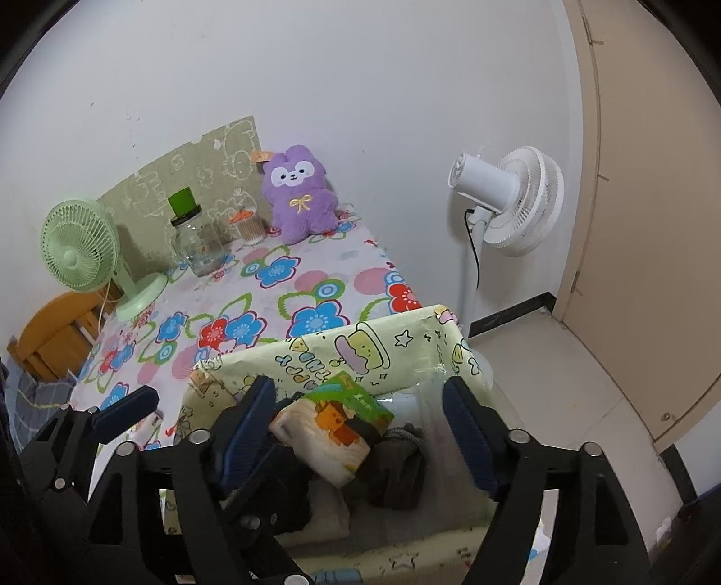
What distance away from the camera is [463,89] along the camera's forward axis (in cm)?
51.3

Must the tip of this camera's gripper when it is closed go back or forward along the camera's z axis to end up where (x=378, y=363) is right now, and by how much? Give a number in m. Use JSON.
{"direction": "forward", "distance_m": 0.070}

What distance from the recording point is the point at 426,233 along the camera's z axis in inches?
30.06

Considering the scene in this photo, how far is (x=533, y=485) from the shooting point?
45mm

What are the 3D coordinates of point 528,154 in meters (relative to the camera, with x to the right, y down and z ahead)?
(0.392, -0.355, 0.479)

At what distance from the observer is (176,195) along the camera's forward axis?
1.376 feet

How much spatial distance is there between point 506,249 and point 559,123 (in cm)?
58.8

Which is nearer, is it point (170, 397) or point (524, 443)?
point (524, 443)

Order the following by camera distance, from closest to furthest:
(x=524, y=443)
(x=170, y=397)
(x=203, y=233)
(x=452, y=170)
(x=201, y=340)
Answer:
(x=524, y=443) → (x=170, y=397) → (x=201, y=340) → (x=203, y=233) → (x=452, y=170)

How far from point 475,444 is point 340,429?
0.302 feet

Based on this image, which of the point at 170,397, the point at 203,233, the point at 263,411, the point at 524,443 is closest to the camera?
the point at 524,443

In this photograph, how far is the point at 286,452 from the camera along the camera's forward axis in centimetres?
10.8

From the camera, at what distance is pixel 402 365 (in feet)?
0.67

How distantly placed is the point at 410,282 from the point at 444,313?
69.2cm

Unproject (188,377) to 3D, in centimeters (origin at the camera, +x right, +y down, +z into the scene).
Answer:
(-22.6, 9.2, 31.1)

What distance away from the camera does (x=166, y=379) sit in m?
0.32

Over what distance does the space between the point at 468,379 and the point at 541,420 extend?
0.99 m

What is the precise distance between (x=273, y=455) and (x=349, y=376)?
10.2cm

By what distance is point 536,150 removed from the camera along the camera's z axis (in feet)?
1.49

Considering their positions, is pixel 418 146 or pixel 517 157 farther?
pixel 418 146

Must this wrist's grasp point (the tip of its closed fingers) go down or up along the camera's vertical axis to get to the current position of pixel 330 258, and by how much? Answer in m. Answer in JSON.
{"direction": "up", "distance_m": 0.118}

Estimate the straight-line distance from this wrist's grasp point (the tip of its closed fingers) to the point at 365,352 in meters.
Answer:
0.06

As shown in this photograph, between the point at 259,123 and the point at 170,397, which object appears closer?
the point at 170,397

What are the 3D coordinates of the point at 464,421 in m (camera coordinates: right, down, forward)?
(0.035, 0.037, 0.081)

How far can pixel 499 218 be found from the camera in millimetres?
571

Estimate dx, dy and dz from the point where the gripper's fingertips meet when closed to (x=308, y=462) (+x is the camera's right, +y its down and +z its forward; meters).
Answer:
(-0.029, 0.050, 0.008)

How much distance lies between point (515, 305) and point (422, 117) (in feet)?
2.93
